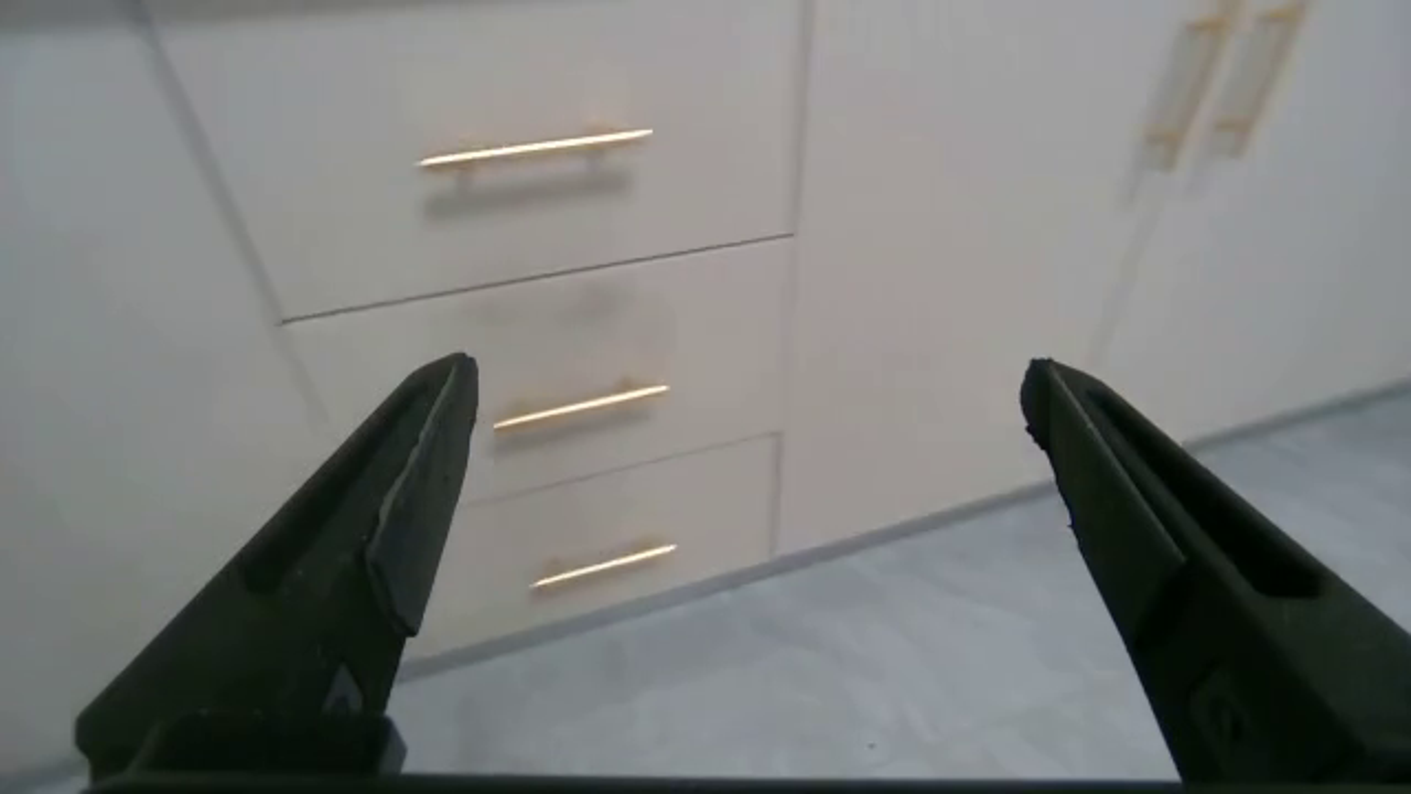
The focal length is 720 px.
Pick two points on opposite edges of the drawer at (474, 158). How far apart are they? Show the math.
True size ≈ 40.0 cm
Edge pixels: (217, 158), (792, 158)
Size in the image = 792 − 217 = 575 px
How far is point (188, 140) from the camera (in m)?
0.427
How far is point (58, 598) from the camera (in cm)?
61.1
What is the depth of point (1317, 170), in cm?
81.1
